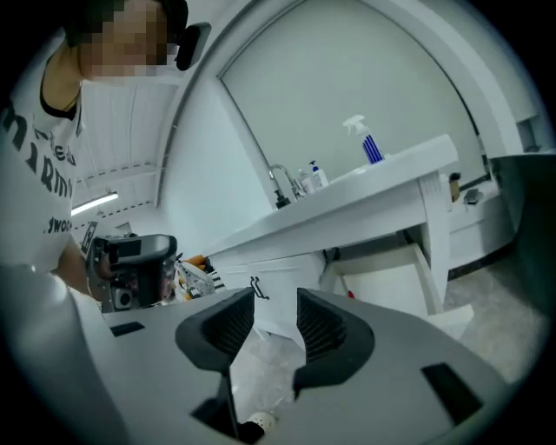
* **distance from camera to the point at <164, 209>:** 2845 millimeters.
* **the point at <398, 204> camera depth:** 198 millimeters.
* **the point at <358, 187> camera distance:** 201 millimeters.
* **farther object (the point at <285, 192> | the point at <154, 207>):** The point at <154, 207>.
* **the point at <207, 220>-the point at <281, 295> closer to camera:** The point at <281, 295>.
